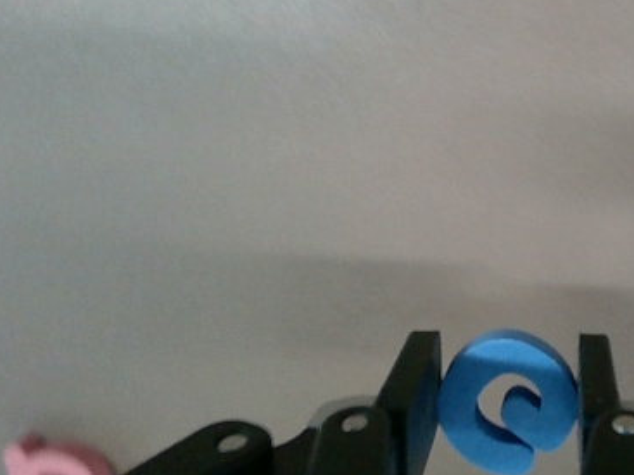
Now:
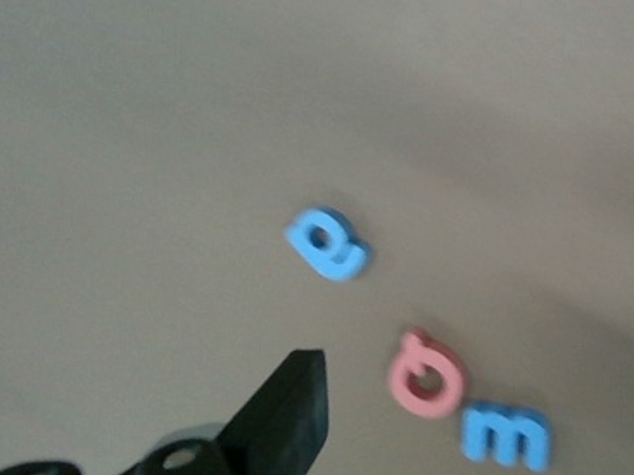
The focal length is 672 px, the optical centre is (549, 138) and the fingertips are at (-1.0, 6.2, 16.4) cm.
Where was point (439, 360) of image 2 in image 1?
[56, 461]
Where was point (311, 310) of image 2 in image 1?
out of view
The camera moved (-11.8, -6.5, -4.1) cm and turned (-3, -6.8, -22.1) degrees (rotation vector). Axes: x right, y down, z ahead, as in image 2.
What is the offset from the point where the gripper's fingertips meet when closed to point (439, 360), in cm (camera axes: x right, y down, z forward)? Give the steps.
Match in image 1: (56, 461)
Lens distortion: small
Without the rotation = (56, 461) rotated by (3, 6.8, 22.1) degrees = (106, 223)
Disparity in x = 106 - 439 = -333 px
Pixels from centre = 106 - 549 = -443 px
Depth = (focal length × move right - pixels from centre × move ahead) / disparity = (672 × (-11.8) - (-443) × (-4.1)) / (-333) = (-7929.6 - 1816.3) / (-333) = -9745.9 / (-333) = 29.3 cm
Right of the camera = (x - centre x) × depth / focal length = (439 - 549) × 29.3 / 672 = -4.8 cm
Down from the camera = (y - centre y) × depth / focal length = (360 - 138) × 29.3 / 672 = 9.7 cm
From the fingertips = (right, down, depth) - fingertips = (-4.8, 9.7, 29.3) - (-1.0, 6.2, 16.4) = (-3.8, 3.5, 12.9) cm
Between the fingers? no
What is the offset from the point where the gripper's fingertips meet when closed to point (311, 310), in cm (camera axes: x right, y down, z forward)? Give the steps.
Match in image 1: out of view, so can't triangulate
Depth by eye ≈ 30.3 cm
Right of the camera = (x - centre x) × depth / focal length = (311 - 549) × 30.3 / 672 = -10.7 cm
Down from the camera = (y - centre y) × depth / focal length = (310 - 138) × 30.3 / 672 = 7.8 cm
From the fingertips = (right, down, depth) - fingertips = (-10.7, 7.8, 30.3) - (-1.0, 6.2, 16.4) = (-9.7, 1.6, 13.9) cm
Between the fingers? no
